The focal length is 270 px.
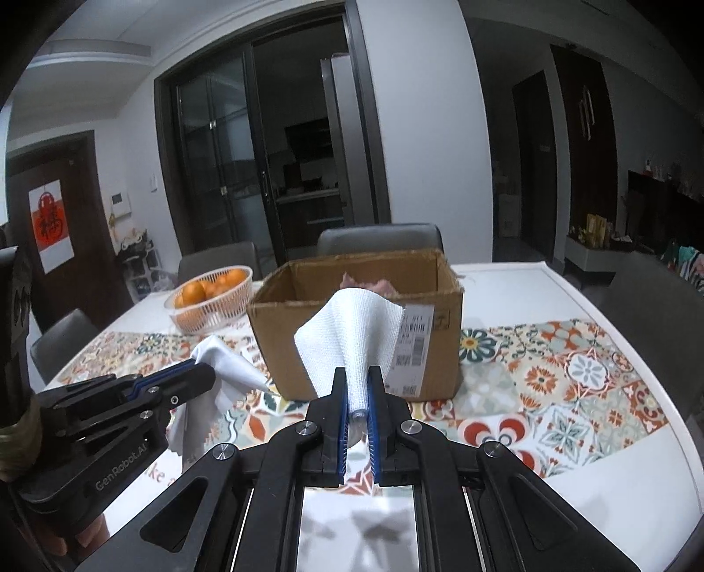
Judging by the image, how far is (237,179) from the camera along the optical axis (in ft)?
5.094

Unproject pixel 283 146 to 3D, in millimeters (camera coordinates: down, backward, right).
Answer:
(-2132, -3165, -991)

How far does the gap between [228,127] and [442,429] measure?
1.949m

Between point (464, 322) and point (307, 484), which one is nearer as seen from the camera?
point (307, 484)

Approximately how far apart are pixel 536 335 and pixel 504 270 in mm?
284

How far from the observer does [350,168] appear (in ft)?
4.958

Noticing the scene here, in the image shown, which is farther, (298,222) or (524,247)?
(298,222)

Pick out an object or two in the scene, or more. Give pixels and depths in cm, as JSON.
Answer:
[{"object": "folded white towel", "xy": [352, 334], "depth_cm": 13.8}]

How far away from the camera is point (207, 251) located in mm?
858

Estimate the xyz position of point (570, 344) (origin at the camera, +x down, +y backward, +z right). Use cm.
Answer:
(6.9, -34.3, 35.6)

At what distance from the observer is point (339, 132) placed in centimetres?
144.1

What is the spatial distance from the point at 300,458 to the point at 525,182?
12.117ft

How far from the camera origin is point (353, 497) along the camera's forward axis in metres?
0.218

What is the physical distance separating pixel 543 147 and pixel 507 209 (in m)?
1.037

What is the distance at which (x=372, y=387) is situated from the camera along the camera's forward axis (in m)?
0.104

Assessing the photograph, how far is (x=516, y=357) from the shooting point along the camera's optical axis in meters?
0.354

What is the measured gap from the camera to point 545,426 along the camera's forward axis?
239 millimetres

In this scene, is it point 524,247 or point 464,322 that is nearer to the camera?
point 464,322
